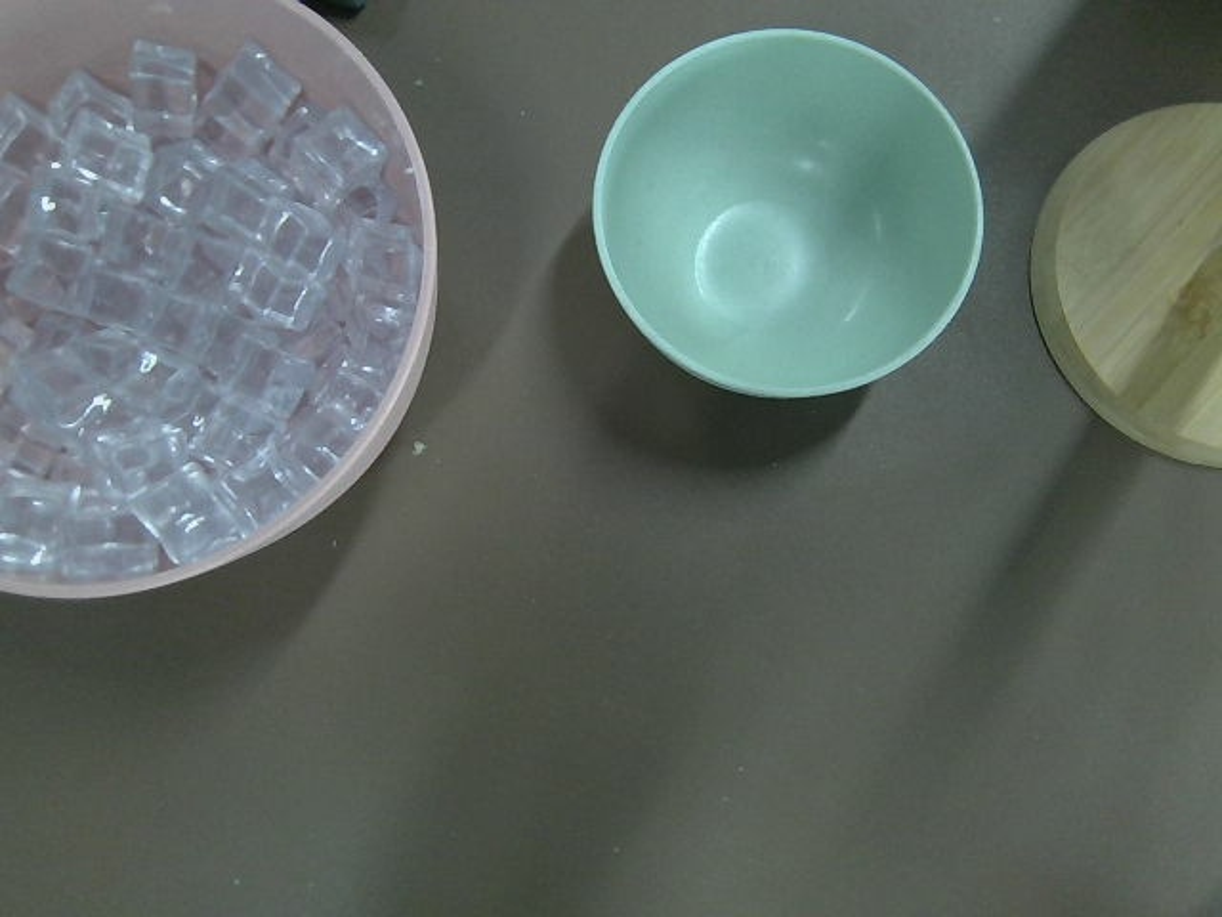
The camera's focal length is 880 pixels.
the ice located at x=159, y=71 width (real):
0.02 meters
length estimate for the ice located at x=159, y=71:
0.03 meters
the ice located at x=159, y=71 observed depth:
0.31 meters
